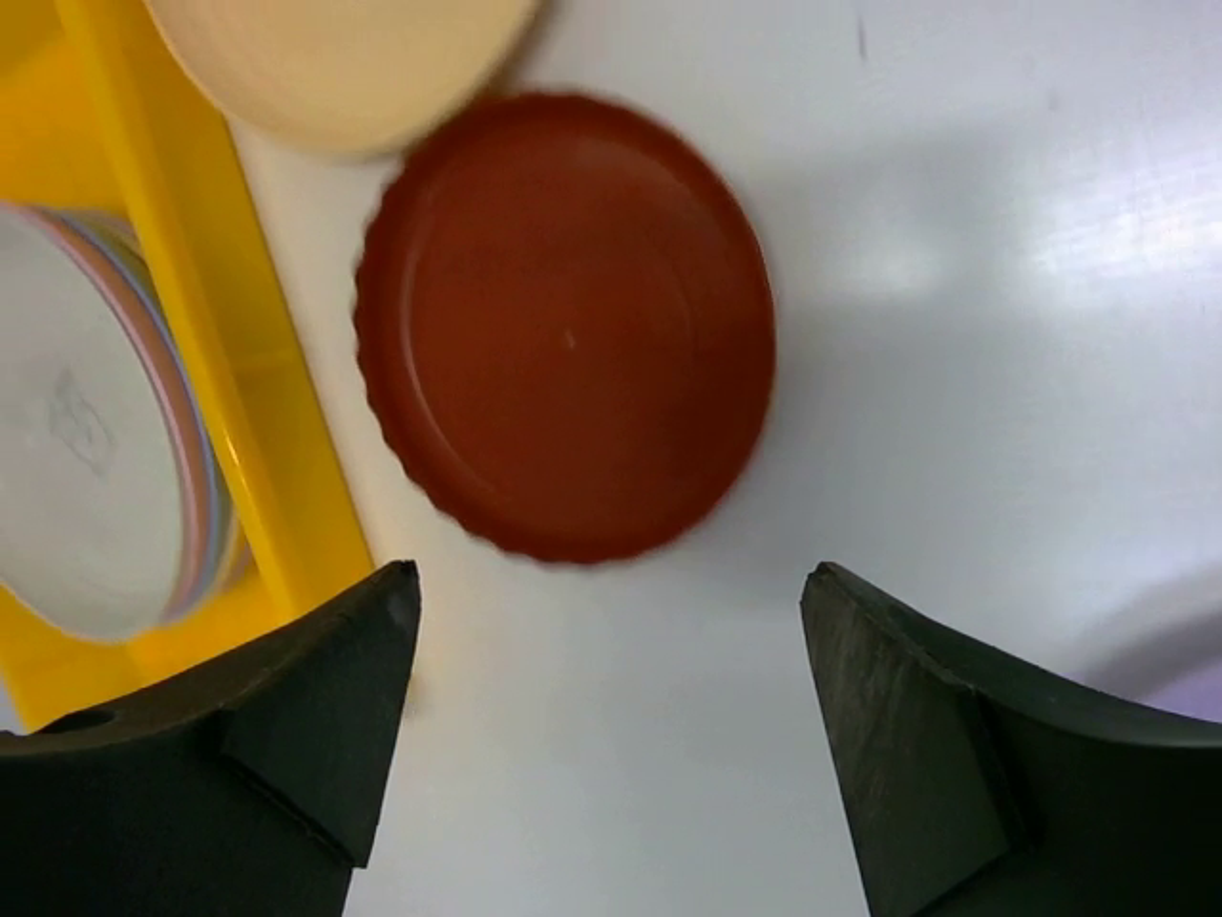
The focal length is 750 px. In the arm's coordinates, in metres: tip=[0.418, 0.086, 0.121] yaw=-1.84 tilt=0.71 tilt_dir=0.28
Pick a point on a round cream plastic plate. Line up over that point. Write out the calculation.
Round cream plastic plate: pixel (90, 507)
Where the gripper would land: (764, 443)
Offset right in the image ~ -0.308 m
Offset up in the image ~ -0.049 m
Image right, in the arm's axes = (cos(yaw), sin(yaw)) = (cos(-1.84), sin(-1.84)) = (-0.266, -0.964)
Image up, in the arm's axes = (-sin(yaw), cos(yaw)) = (0.964, -0.266)
Move = offset right * image right + offset up * image up = -0.308 * (-0.266, -0.964) + (-0.049) * (0.964, -0.266) = (0.035, 0.310) m
Goal = tip + move = (0.418, 0.086) + (0.035, 0.310) = (0.453, 0.396) m
Distance to move = sqrt(0.035**2 + 0.310**2) = 0.312 m
Already lined up (within 0.02 m)? 0.312 >= 0.02, so no
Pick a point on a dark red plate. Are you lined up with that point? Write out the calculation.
Dark red plate: pixel (566, 335)
Where the gripper would land: (764, 443)
Offset right in the image ~ -0.079 m
Offset up in the image ~ 0.033 m
Image right, in the arm's axes = (cos(yaw), sin(yaw)) = (cos(-1.84), sin(-1.84)) = (-0.266, -0.964)
Image up, in the arm's axes = (-sin(yaw), cos(yaw)) = (0.964, -0.266)
Move = offset right * image right + offset up * image up = -0.079 * (-0.266, -0.964) + 0.033 * (0.964, -0.266) = (0.053, 0.067) m
Goal = tip + move = (0.418, 0.086) + (0.053, 0.067) = (0.471, 0.153) m
Distance to move = sqrt(0.053**2 + 0.067**2) = 0.085 m
Lined up (within 0.02 m)? 0.085 >= 0.02, so no
